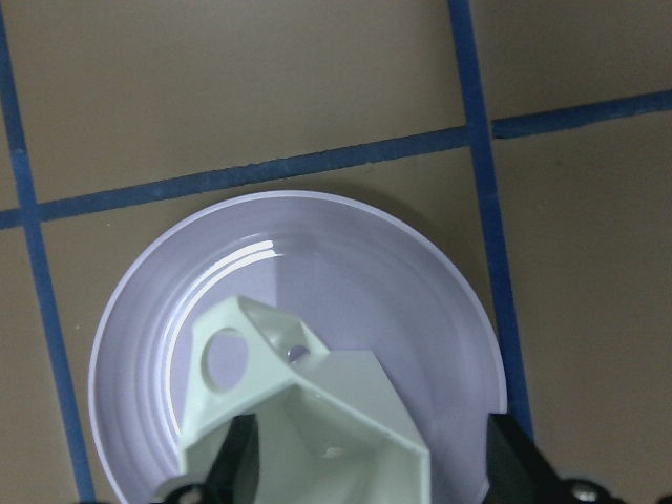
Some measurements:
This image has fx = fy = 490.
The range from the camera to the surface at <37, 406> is 27.1 cm.
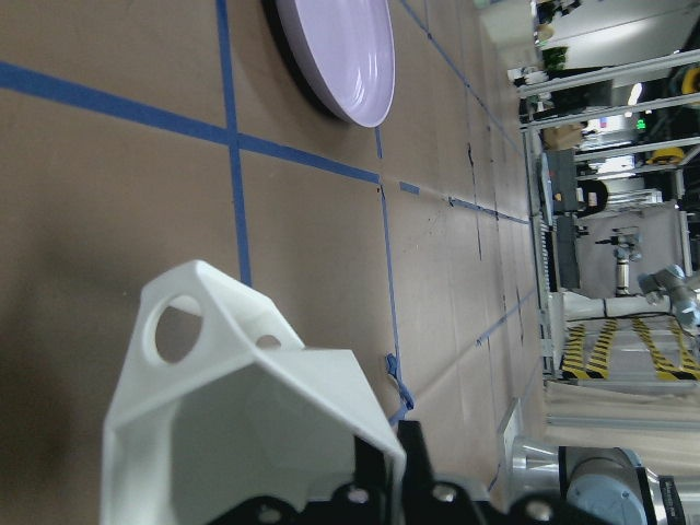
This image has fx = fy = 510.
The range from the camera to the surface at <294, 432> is 19.5 cm.
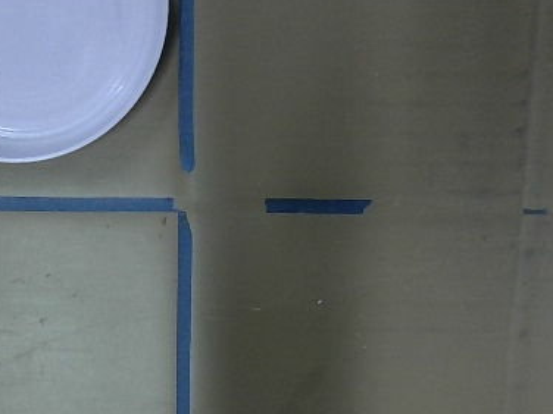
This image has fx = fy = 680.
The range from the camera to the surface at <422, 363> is 50.3 cm.
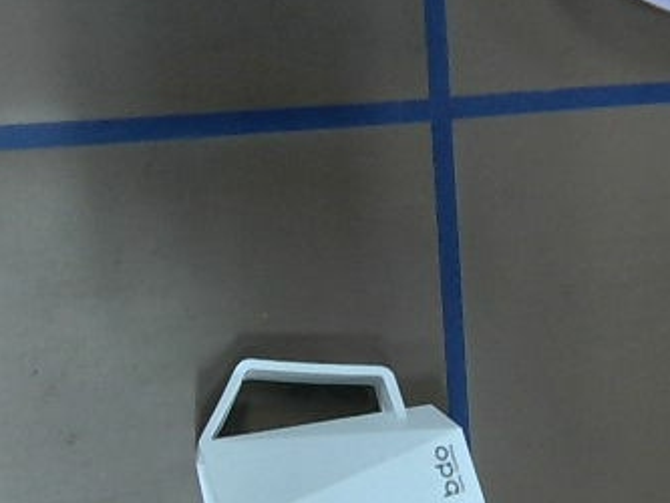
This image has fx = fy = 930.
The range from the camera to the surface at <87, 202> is 40.8 cm.
